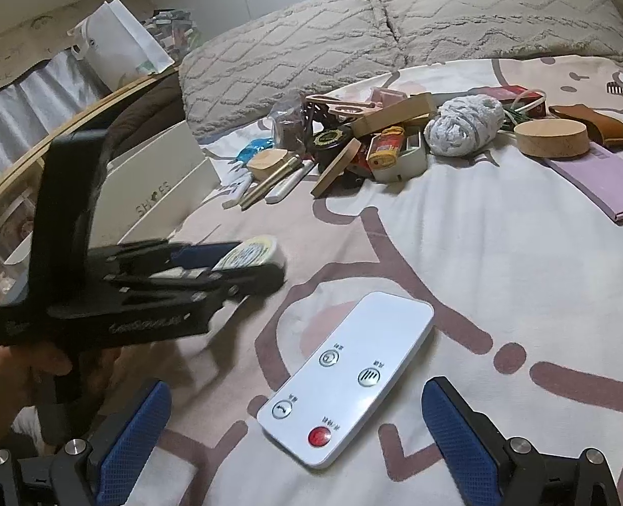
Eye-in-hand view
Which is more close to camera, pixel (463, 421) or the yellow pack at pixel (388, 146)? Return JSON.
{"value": "pixel (463, 421)"}
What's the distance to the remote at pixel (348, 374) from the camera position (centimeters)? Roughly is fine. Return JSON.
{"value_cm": 12}
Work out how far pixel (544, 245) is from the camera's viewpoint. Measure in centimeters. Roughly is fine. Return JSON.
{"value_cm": 13}
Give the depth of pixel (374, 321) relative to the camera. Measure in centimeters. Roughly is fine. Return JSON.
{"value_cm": 13}
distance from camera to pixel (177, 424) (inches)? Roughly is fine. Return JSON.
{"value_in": 5}
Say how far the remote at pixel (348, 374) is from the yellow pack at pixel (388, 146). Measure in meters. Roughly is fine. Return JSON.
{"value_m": 0.17}
